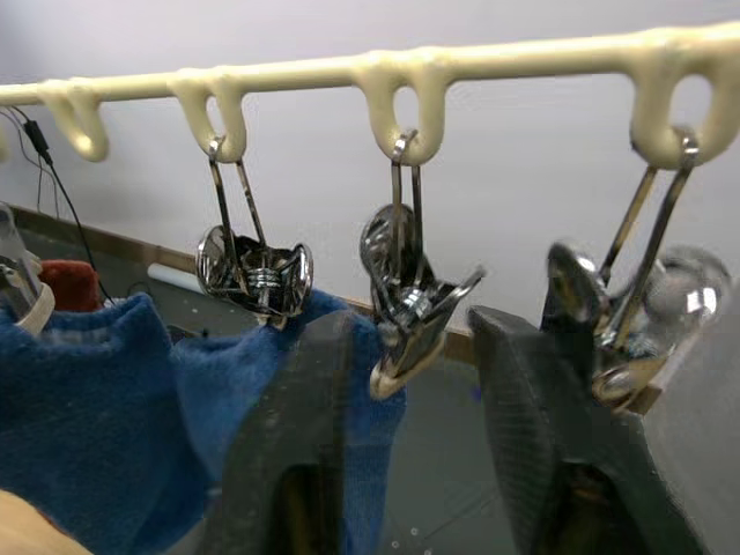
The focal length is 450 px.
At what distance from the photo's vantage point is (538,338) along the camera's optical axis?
81 mm

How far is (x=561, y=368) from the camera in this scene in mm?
73

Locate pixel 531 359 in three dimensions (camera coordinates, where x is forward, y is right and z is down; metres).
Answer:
(0.076, 0.027, 0.014)

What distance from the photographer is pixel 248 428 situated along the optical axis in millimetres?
66

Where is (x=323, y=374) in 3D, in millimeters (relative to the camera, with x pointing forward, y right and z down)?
(74, -8, 16)

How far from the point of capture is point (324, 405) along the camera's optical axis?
0.068 meters

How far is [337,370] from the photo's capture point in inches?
2.95

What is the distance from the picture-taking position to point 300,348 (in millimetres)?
83

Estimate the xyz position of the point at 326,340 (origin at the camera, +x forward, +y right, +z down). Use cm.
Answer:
(8.4, -0.8, 1.2)

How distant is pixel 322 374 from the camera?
2.91 inches

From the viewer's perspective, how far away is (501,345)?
0.278 feet

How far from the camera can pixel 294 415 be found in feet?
0.218
